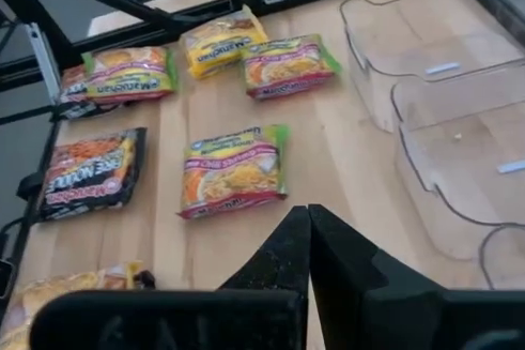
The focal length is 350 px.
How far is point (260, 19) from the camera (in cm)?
63.7
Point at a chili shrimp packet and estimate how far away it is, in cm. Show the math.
Pixel: (289, 65)
Edge pixels: (244, 74), (333, 58)
Size in pixels = √((333 − 244)² + (74 − 58)²) = 90 px
True size ≈ 13.5 cm
Depth = focal length × true size / size in pixels = 350 × 13.5 / 90 = 52.5 cm
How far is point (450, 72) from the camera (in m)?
0.470
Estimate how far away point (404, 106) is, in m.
0.452
